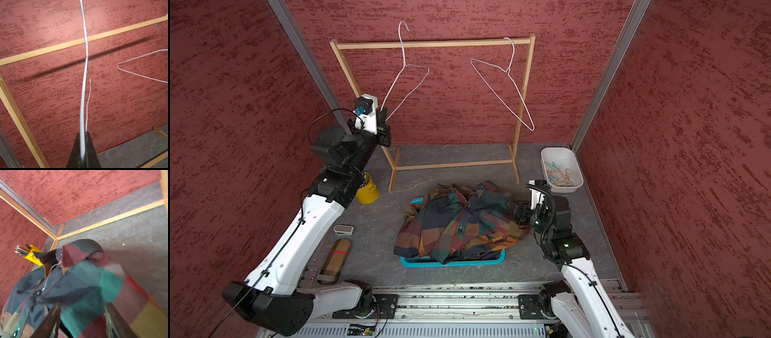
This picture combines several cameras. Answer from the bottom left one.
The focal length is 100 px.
The along-axis distance from the fingertips to the fabric near (x=79, y=281) works out to 87 mm.
The arm's lateral step to align the jaws with the fabric near (x=79, y=281) is 5 mm to the left.
